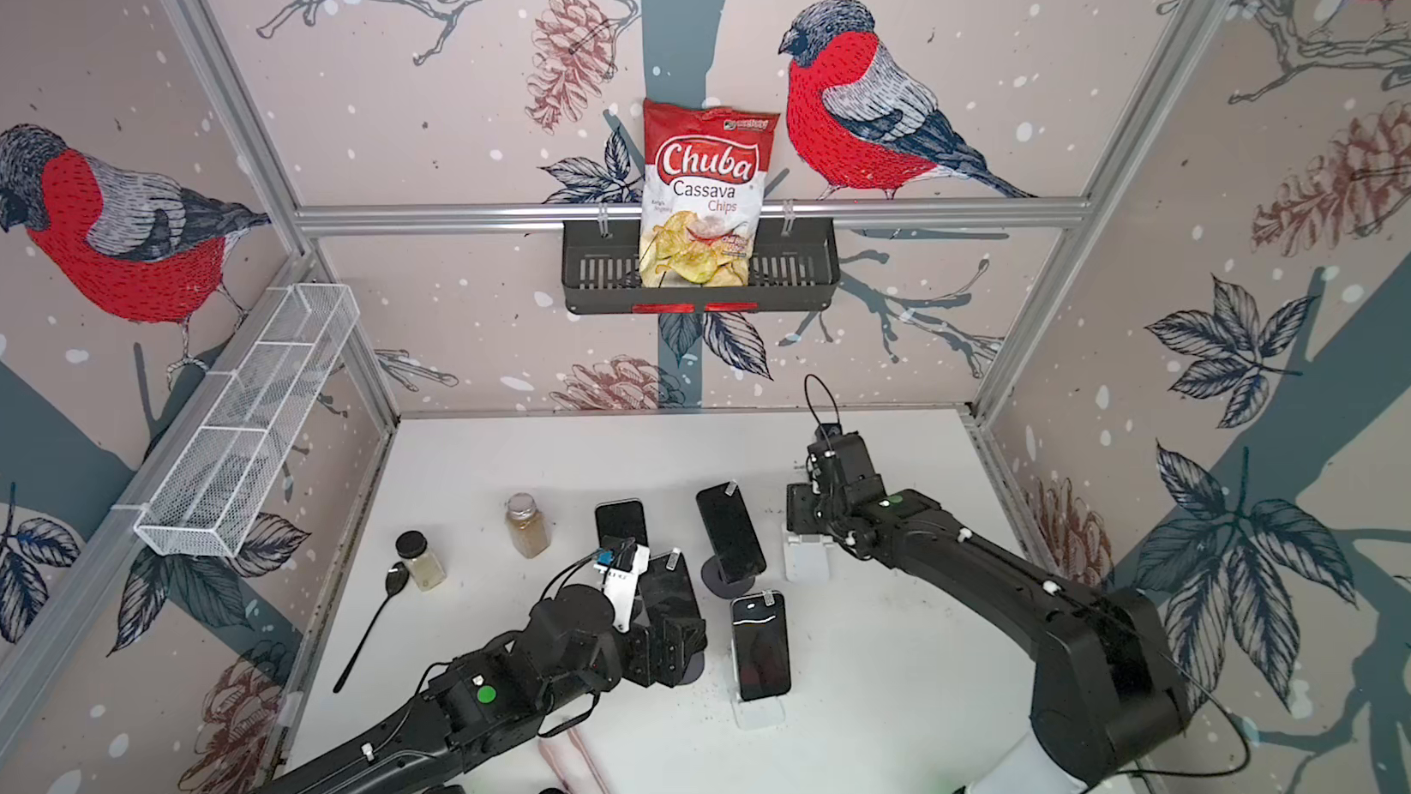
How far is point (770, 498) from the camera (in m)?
1.094
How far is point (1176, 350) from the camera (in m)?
0.797
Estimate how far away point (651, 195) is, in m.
0.872
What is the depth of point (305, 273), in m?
0.958
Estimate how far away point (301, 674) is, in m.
0.953
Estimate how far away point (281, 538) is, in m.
0.944
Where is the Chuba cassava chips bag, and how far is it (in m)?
(704, 173), 0.844 m
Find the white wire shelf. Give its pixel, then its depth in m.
(244, 447), 0.769 m
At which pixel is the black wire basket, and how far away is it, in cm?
(795, 266), 95.9 cm
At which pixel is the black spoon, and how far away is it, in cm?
(396, 578), 98.8 cm
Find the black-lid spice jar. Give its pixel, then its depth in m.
(425, 569), 0.943 m
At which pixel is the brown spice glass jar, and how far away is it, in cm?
(531, 537), 98.0 cm
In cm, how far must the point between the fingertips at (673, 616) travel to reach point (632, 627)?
10.3
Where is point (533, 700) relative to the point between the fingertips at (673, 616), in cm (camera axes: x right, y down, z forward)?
-12.8, 2.8, -18.4
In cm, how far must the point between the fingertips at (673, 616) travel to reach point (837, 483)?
24.6
